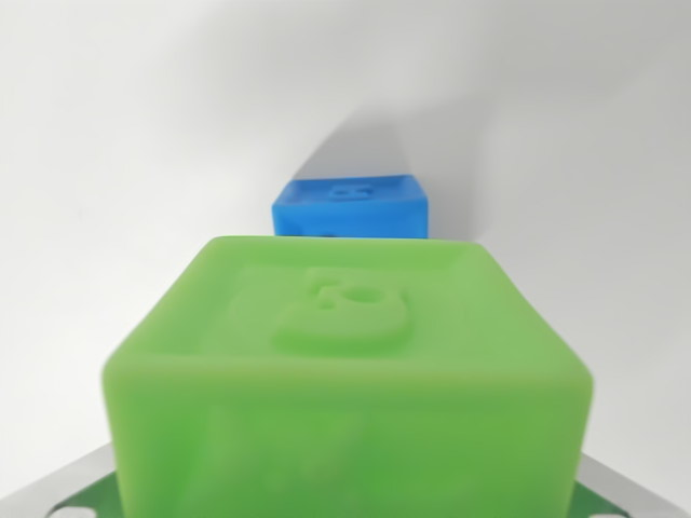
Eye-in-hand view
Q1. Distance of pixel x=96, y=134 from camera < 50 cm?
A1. Yes

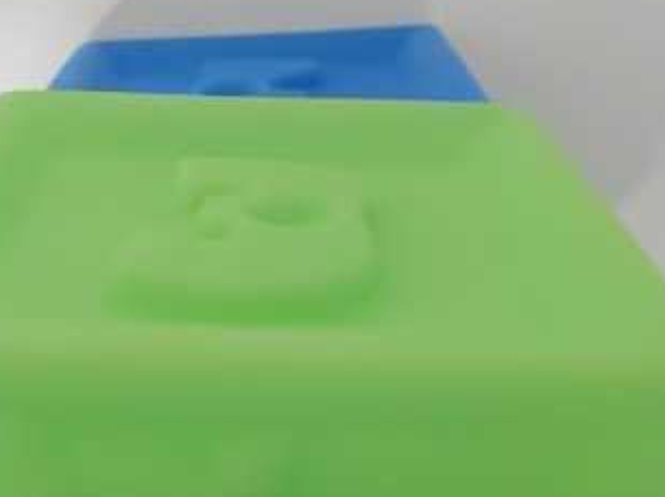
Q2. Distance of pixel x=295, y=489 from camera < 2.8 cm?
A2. No

